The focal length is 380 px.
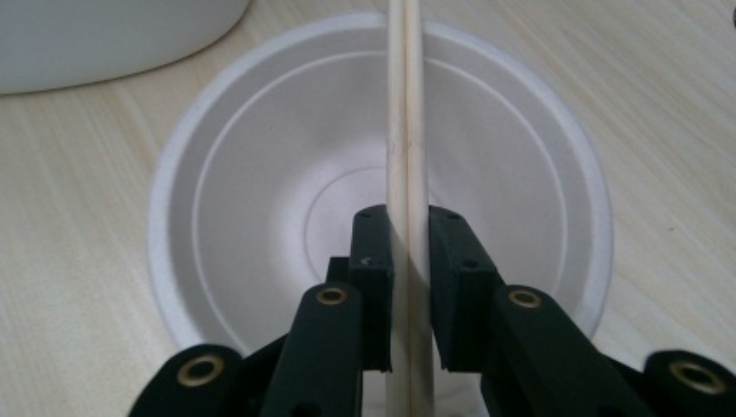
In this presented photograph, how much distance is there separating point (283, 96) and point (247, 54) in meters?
0.018

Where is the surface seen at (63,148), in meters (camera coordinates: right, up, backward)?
(-0.130, 0.026, -0.160)

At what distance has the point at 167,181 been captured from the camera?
0.358ft

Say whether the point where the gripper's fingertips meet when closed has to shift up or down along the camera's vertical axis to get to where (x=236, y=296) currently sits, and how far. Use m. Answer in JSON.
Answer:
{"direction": "down", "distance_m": 0.021}

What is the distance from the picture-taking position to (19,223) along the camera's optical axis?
149 millimetres

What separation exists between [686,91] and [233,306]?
22.0 centimetres

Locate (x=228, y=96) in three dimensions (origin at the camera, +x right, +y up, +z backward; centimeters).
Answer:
(-4.5, 3.6, -12.1)

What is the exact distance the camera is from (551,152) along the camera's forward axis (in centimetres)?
12.1

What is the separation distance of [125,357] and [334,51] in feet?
0.433

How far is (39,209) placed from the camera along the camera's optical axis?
0.151 m

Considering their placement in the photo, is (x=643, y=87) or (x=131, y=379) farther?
(x=643, y=87)

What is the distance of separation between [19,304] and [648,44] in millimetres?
298

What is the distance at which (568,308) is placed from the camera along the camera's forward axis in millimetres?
102

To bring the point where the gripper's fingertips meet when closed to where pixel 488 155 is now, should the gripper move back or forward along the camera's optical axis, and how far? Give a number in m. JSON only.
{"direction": "forward", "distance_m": 0.027}

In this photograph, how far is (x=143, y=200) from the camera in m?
0.154

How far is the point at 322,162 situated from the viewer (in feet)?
0.513

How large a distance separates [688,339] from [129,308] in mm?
211

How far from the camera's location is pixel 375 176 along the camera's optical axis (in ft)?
0.522

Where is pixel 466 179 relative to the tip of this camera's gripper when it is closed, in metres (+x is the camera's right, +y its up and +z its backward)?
(0.031, 0.018, -0.040)

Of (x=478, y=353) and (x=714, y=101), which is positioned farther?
(x=714, y=101)

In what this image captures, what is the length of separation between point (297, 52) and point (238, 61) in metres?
0.020

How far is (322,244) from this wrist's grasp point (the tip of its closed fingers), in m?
0.047

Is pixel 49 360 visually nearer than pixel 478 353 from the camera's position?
No

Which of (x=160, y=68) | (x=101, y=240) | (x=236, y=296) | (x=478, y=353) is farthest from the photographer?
(x=160, y=68)

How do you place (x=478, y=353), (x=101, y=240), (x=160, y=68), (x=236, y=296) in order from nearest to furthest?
(x=478, y=353) < (x=236, y=296) < (x=101, y=240) < (x=160, y=68)

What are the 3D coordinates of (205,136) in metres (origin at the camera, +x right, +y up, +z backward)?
(-0.051, 0.023, -0.119)

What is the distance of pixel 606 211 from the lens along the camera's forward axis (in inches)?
4.31
